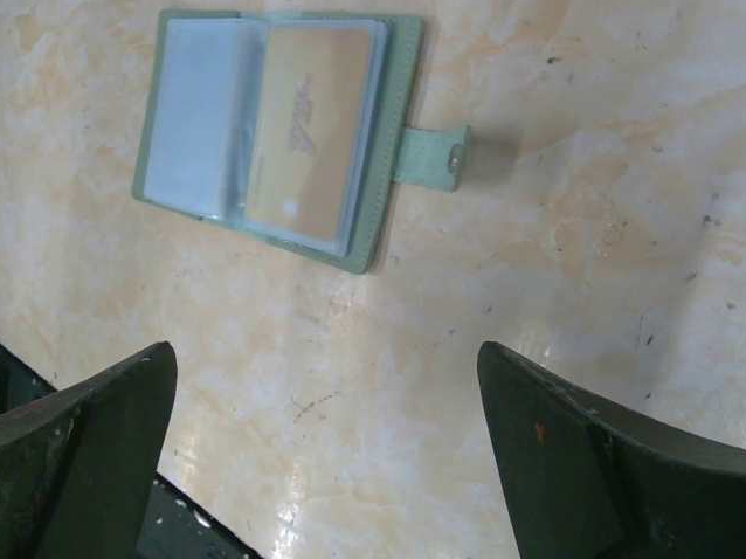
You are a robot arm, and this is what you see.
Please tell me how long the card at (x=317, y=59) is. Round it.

about 9 centimetres

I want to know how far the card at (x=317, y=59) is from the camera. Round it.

about 21 centimetres

